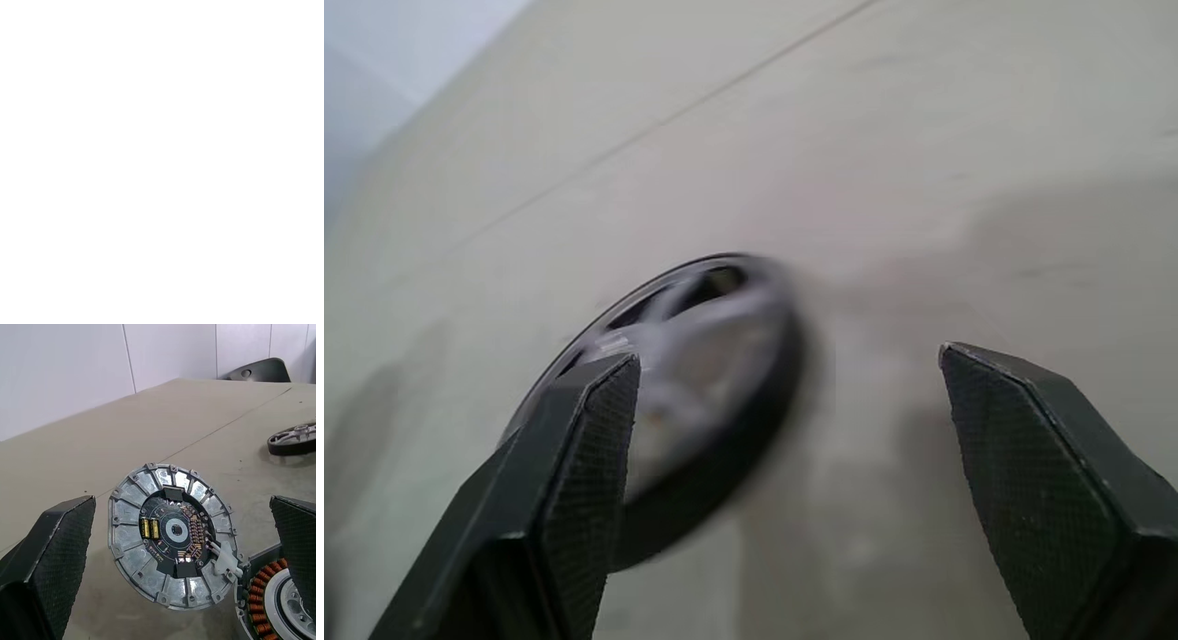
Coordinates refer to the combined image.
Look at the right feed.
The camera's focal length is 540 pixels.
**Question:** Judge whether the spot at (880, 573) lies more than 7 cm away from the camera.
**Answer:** Yes

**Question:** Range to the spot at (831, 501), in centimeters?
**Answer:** Approximately 11.6 cm

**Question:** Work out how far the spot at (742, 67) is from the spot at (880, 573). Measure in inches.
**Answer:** Approximately 8.8 in

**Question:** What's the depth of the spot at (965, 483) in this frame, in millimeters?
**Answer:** Approximately 100 mm

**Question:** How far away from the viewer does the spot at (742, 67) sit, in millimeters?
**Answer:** Approximately 250 mm

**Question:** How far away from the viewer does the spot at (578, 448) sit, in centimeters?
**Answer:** Approximately 6.8 cm

